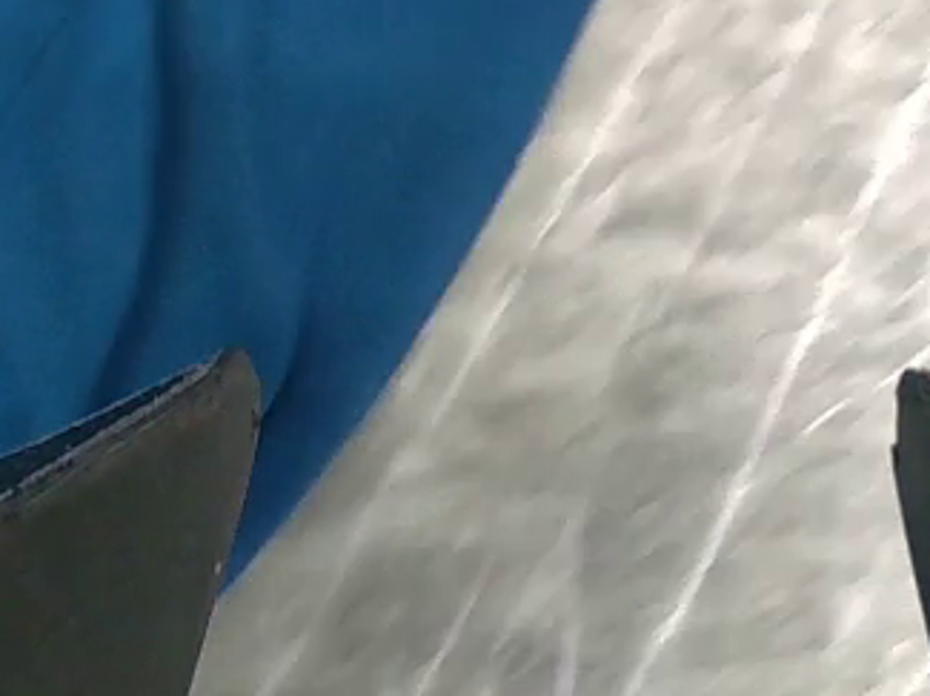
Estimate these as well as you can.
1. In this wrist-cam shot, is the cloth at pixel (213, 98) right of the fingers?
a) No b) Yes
a
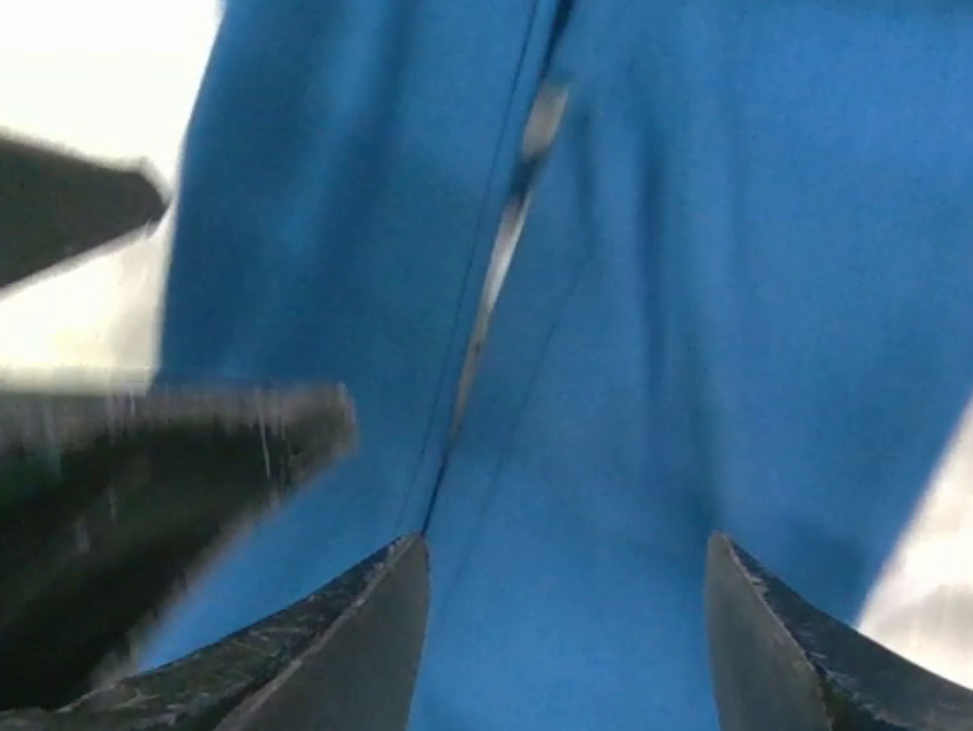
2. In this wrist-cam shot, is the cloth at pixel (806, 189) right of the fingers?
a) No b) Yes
b
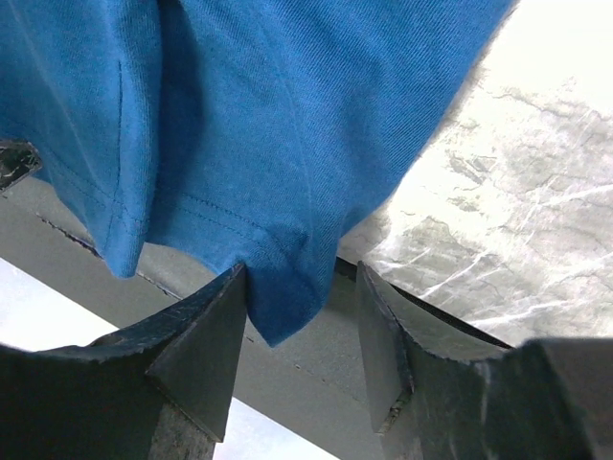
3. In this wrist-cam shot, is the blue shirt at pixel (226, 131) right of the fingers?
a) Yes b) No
b
